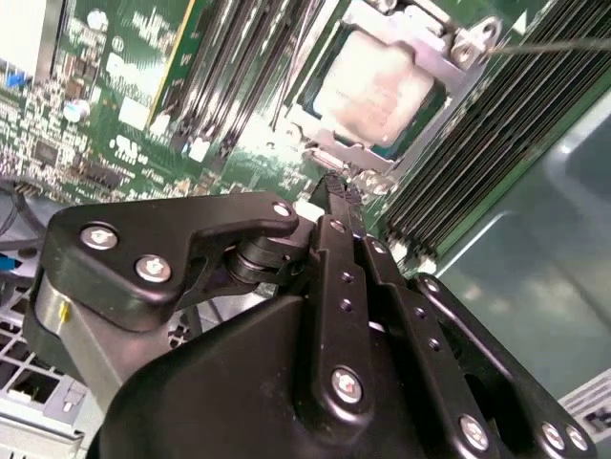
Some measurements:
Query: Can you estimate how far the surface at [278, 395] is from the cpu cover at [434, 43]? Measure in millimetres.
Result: Around 153 mm, point to point.
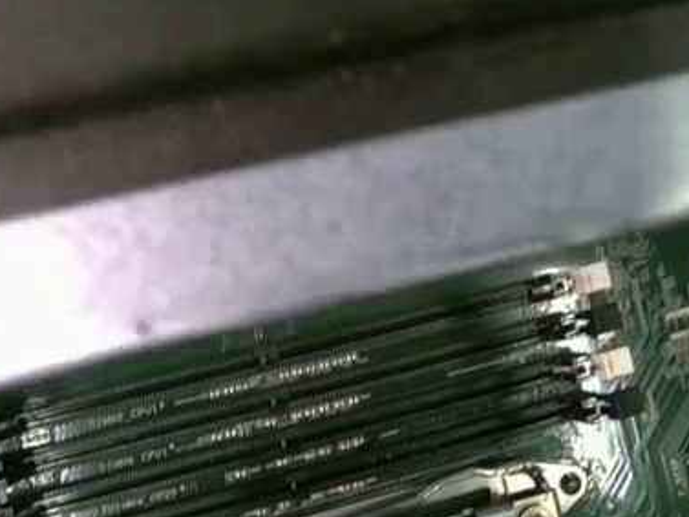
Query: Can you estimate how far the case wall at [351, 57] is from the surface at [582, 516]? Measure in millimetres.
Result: Around 175 mm, point to point.
